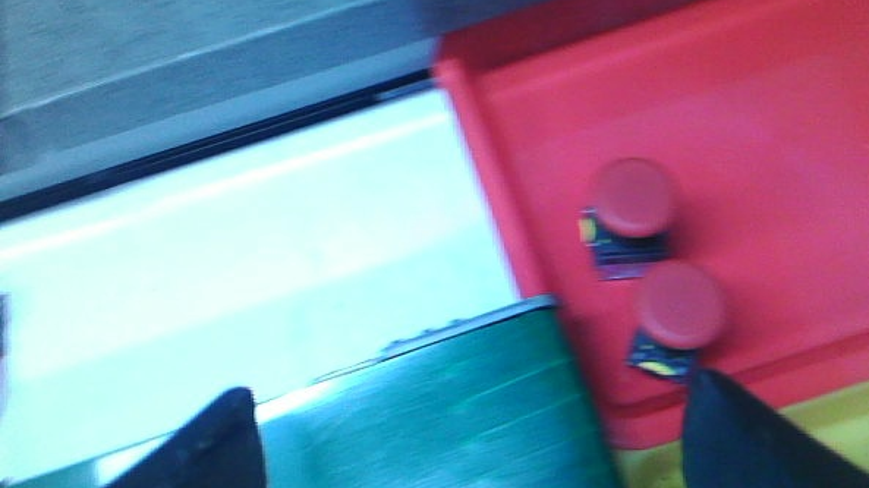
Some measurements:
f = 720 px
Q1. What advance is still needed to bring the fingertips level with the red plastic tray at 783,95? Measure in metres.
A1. roughly 0.313m

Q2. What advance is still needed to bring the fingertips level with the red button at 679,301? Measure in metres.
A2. roughly 0.169m

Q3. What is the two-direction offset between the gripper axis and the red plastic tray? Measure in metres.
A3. 0.173m to the right, 0.002m up

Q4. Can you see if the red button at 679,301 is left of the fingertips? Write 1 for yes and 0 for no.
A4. 0

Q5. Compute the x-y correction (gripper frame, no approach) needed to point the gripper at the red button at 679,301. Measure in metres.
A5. 0.083m to the right, 0.057m down

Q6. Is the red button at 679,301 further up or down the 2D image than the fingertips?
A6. up

